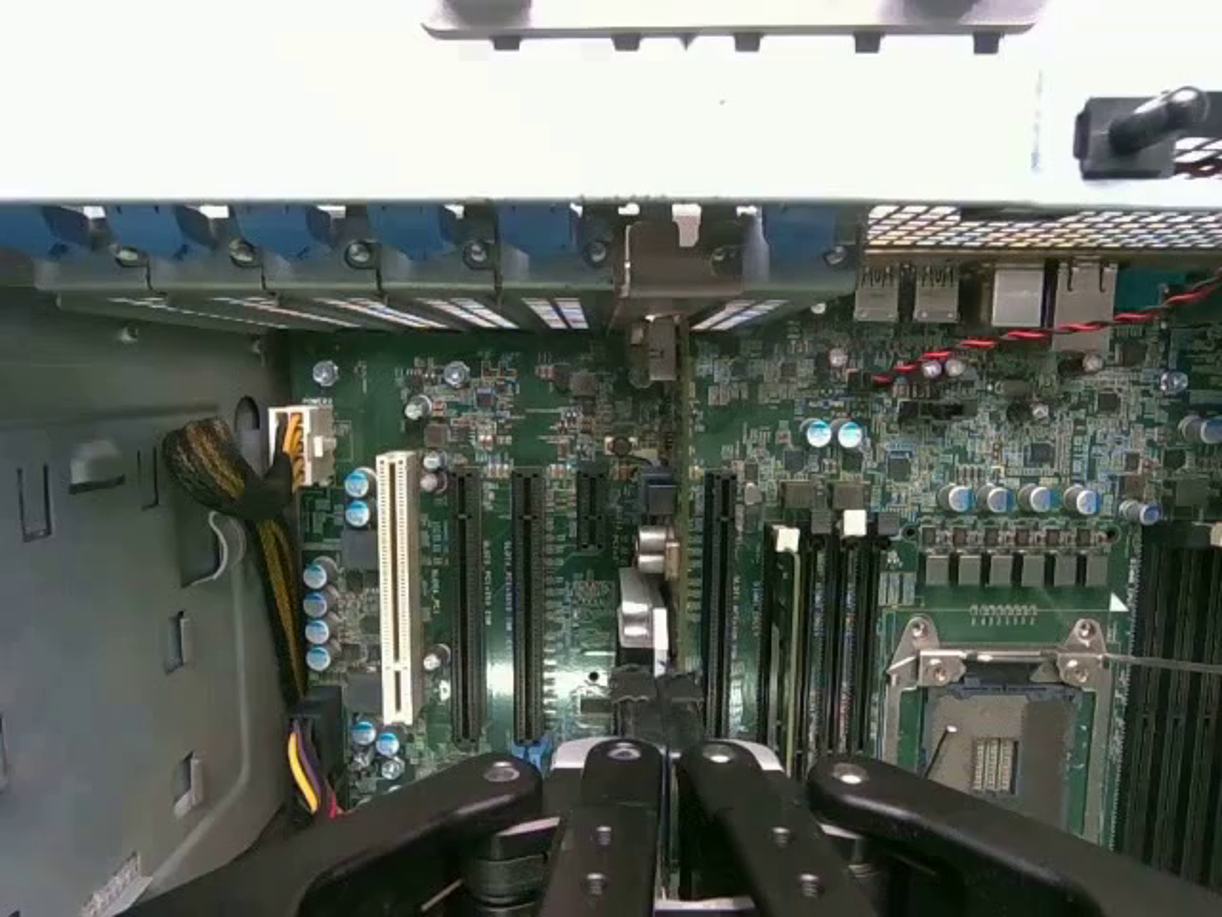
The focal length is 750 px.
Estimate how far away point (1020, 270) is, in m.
0.208
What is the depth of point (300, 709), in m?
0.234
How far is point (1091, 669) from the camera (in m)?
0.245
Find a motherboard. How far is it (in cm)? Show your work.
Pixel: (867, 526)
Edges: (300, 526), (1141, 570)
Size in pixels = √((1141 − 300)² + (570 − 526)²) = 842 px
Physical size ≈ 27.7 cm
Depth = focal length × physical size ÷ size in pixels = 750 × 27.7 ÷ 842 = 24.7 cm
